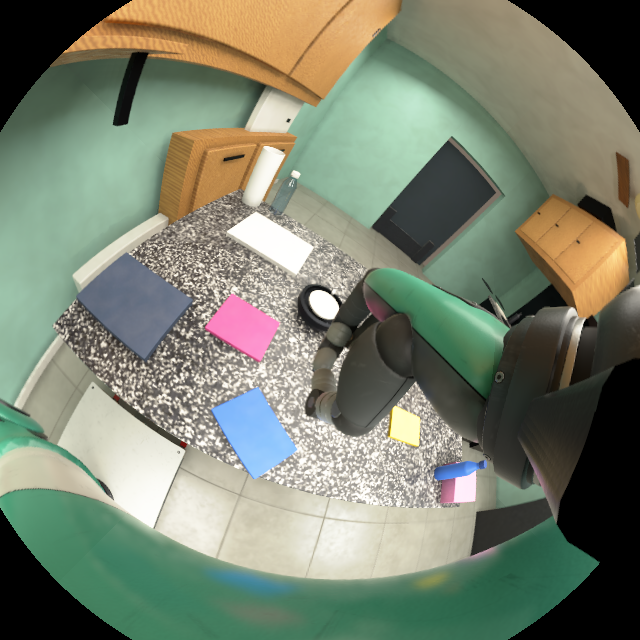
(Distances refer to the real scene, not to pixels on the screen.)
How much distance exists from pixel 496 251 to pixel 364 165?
273.6cm

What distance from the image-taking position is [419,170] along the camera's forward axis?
2598 mm

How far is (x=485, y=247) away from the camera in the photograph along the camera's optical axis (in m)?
3.04

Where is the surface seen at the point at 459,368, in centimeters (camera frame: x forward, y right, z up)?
(6.3, 4.6, -1.6)

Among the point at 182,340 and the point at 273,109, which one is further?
the point at 273,109

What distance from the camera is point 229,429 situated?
12.62 inches

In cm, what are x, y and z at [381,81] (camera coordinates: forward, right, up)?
(174.8, 86.1, 333.9)

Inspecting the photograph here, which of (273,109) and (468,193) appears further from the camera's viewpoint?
(468,193)

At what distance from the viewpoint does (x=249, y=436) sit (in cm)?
33.1

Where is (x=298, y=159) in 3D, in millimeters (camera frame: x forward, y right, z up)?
(2927, -344, 2567)

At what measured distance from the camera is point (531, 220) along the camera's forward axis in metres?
1.77

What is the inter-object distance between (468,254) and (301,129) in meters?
3.34

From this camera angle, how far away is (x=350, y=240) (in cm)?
285.9

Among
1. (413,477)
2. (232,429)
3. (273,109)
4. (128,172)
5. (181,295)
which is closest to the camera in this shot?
(232,429)

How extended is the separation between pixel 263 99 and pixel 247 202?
1.06 meters

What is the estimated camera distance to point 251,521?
746 millimetres

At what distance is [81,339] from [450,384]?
1.680 ft

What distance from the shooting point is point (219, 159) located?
3.044 feet

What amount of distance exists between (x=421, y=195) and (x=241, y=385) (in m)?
3.89

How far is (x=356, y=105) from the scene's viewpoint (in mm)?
2124

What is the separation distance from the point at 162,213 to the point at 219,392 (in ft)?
4.08

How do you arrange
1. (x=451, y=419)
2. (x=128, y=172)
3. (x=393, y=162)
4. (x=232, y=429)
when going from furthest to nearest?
1. (x=393, y=162)
2. (x=128, y=172)
3. (x=232, y=429)
4. (x=451, y=419)

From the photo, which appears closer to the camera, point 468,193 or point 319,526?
point 319,526
